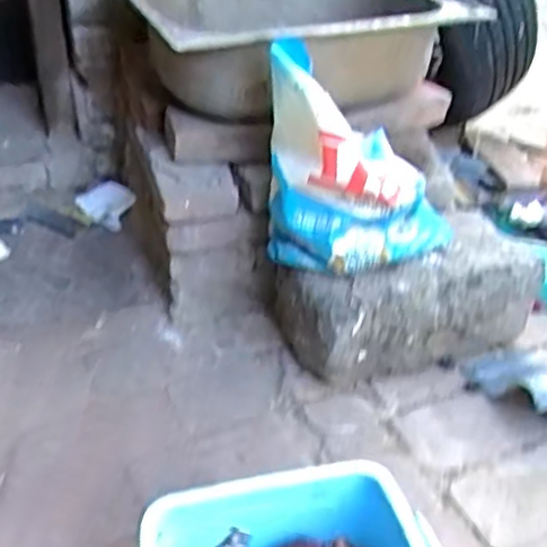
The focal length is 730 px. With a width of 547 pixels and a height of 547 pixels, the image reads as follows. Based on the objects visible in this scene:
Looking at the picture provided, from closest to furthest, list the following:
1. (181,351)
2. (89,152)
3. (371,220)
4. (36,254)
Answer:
1. (371,220)
2. (181,351)
3. (36,254)
4. (89,152)

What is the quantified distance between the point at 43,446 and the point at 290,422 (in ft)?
1.124

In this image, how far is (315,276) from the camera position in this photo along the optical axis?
1066 mm

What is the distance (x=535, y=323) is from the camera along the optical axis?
4.010ft

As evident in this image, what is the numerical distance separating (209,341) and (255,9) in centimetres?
62.0

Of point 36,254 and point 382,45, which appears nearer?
point 382,45

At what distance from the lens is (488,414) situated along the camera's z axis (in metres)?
1.062

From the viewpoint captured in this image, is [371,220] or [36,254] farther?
[36,254]

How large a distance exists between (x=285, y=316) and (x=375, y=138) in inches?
12.43

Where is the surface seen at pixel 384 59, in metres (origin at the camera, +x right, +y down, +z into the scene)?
(0.164, -0.318, 1.072)

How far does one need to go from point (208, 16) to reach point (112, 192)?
1.292ft

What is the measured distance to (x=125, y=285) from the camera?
4.230ft

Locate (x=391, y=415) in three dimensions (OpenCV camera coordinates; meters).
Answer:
(0.170, 0.203, 1.048)

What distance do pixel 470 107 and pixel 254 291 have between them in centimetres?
67.5

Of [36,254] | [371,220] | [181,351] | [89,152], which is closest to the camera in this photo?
[371,220]

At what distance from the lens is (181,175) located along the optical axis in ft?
3.649

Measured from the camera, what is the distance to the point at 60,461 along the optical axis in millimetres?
1000

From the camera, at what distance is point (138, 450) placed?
102.0 cm

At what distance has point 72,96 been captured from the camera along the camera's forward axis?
4.812ft

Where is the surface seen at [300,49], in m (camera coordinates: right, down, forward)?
(0.038, -0.310, 1.001)

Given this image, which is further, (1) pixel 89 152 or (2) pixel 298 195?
(1) pixel 89 152

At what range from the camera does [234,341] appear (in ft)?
3.913

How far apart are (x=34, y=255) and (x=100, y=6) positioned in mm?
467
